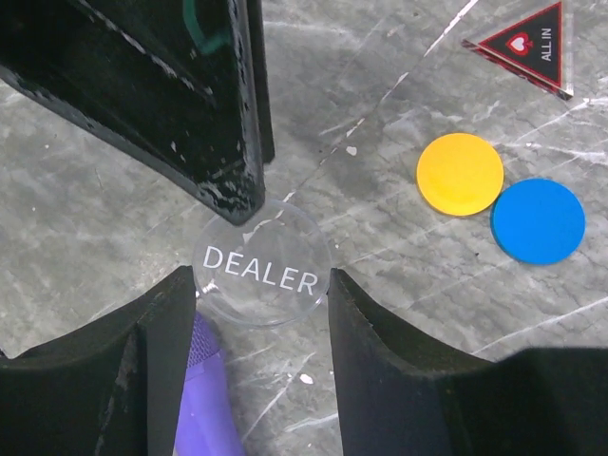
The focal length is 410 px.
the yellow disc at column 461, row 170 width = 2.0 inches.
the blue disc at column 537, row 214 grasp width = 2.0 inches.
